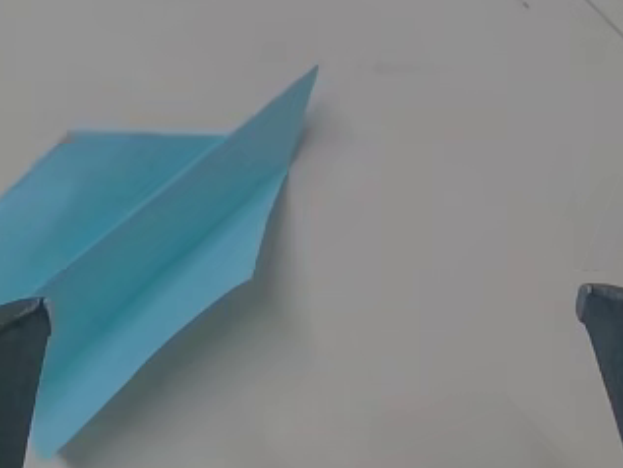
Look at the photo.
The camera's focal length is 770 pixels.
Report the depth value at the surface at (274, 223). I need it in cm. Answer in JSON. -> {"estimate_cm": 23.6}
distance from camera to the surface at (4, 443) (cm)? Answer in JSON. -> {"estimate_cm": 8.1}
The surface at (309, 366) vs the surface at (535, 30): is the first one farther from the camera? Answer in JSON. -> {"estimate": false}
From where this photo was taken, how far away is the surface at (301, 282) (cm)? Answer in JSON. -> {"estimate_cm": 22.7}
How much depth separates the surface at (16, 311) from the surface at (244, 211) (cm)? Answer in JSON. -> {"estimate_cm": 13.2}
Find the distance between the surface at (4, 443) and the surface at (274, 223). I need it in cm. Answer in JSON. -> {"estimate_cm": 15.9}
